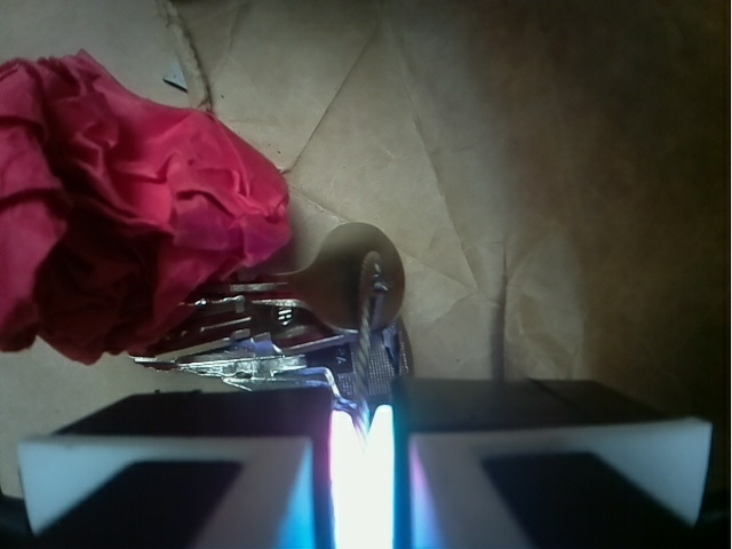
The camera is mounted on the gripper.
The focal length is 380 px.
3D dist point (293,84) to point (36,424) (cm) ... 9.9
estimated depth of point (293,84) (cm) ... 9.5
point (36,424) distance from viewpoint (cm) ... 7.5
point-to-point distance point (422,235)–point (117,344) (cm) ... 7.3
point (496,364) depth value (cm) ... 9.6
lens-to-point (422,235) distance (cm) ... 9.9
